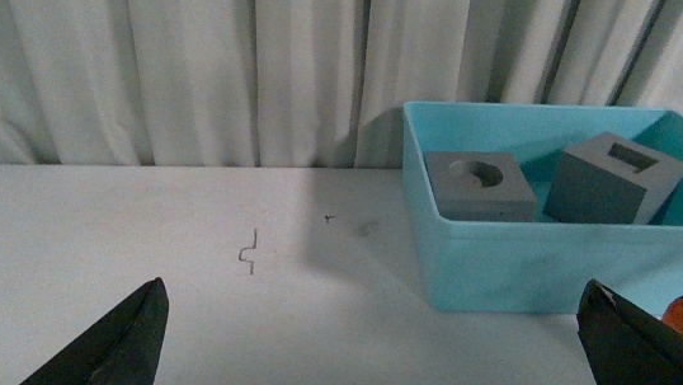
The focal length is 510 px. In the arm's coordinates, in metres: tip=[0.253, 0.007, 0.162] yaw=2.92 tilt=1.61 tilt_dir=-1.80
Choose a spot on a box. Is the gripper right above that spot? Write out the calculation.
Box: at (519, 268)
Where the gripper would land: below the image
Error right in the image: about 0.163 m
Error up in the image: about 0.248 m
Image right, in the arm's axes = (cos(yaw), sin(yaw)) = (cos(2.92), sin(2.92)) = (-0.976, 0.220)
Image up, in the arm's axes = (-sin(yaw), cos(yaw)) = (-0.220, -0.976)
Move = error right * image right + error up * image up = 0.163 * (-0.976, 0.220) + 0.248 * (-0.220, -0.976) = (-0.214, -0.206) m
New position = tip + move = (0.253, 0.007) + (-0.214, -0.206) = (0.039, -0.199) m
Length of the move = sqrt((-0.214)^2 + (-0.206)^2) = 0.297 m
Lined up (within 0.02 m)? 0.297 >= 0.02, so no
